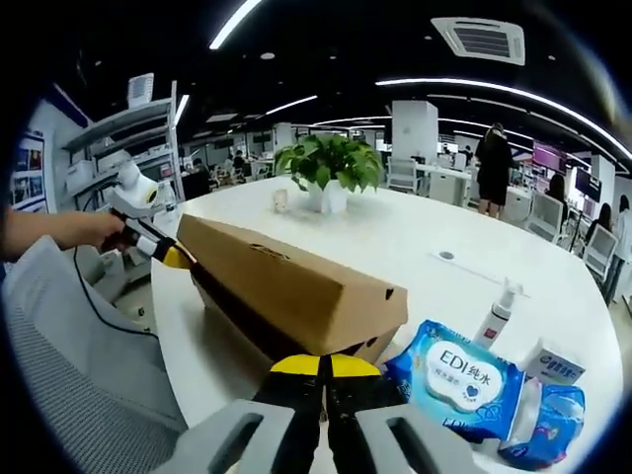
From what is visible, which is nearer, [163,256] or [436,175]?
[163,256]

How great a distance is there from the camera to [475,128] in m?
4.317

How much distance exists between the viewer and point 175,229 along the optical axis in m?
0.738

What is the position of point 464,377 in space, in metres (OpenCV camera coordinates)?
(0.156, 0.138, 0.163)

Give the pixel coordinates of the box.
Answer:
(296,291)

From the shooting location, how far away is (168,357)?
8.87 inches

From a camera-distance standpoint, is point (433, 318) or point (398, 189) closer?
point (433, 318)

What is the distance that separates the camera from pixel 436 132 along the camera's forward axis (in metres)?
4.514

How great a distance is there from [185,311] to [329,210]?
58.4 centimetres

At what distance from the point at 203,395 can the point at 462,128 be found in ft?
24.637

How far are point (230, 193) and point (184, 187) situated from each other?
1.472 metres

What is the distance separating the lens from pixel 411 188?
295.6 centimetres

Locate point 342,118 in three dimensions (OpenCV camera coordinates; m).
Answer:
(0.544, -4.109, 5.374)

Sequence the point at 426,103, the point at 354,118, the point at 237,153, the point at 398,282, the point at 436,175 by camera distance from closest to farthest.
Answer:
the point at 398,282
the point at 436,175
the point at 426,103
the point at 354,118
the point at 237,153

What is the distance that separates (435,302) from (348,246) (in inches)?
10.42

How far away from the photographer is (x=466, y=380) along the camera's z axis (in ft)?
0.521

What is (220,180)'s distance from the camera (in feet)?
16.352

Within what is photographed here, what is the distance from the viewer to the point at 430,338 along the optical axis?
224 mm
